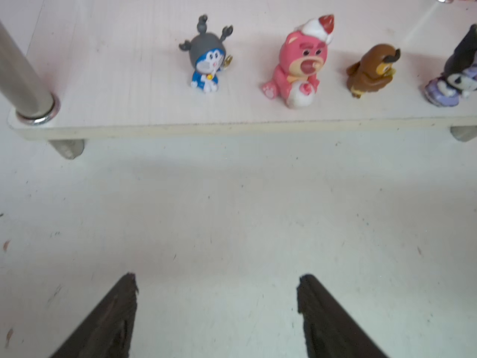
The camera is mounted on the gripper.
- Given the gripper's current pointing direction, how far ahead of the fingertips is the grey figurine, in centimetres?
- 13.6 centimetres.
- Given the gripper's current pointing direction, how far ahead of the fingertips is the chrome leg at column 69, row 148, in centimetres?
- 14.7 centimetres.
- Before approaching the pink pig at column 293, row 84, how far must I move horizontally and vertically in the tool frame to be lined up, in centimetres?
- 6.3 centimetres right, 3.9 centimetres up.
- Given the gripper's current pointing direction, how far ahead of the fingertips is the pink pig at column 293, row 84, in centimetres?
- 14.2 centimetres.
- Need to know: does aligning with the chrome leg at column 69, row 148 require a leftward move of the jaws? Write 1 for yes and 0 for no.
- 1
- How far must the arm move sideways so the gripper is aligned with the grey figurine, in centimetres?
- 0.7 centimetres left.
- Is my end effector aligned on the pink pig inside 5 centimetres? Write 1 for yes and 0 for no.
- 0
